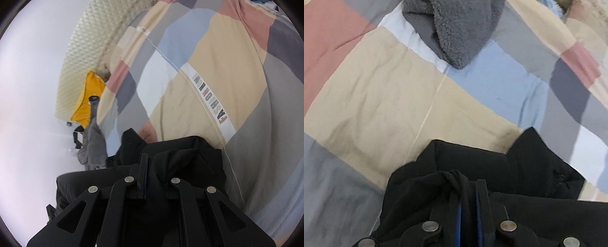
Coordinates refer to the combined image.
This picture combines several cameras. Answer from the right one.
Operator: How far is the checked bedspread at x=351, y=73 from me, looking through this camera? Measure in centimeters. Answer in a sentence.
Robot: Looking through the camera, the checked bedspread at x=351, y=73 is about 30.7 cm away.
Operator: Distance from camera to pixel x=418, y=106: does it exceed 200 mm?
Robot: yes
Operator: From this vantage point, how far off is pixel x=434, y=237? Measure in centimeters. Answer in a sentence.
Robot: From the lens, pixel x=434, y=237 is about 7.2 cm away.
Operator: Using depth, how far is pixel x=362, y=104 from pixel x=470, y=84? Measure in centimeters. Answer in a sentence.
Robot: Between pixel x=362, y=104 and pixel x=470, y=84, the distance is 21.4 cm.
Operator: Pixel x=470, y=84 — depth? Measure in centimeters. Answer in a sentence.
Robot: The distance from the camera to pixel x=470, y=84 is 41.2 cm.
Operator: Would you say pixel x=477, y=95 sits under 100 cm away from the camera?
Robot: yes
